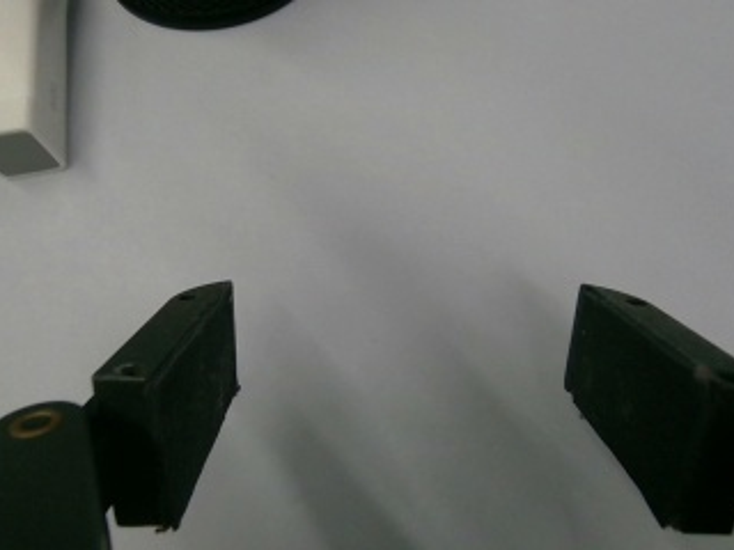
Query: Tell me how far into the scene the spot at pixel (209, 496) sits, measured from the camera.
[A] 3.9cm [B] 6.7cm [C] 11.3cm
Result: [C] 11.3cm
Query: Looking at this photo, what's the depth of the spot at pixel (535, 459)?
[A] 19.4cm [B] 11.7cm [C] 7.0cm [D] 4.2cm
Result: [B] 11.7cm
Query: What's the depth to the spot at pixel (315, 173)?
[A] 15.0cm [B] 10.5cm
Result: [A] 15.0cm
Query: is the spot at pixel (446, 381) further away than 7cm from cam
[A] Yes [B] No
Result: [A] Yes
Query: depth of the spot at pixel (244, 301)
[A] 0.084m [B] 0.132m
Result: [B] 0.132m
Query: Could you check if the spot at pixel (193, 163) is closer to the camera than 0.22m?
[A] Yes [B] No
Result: [A] Yes
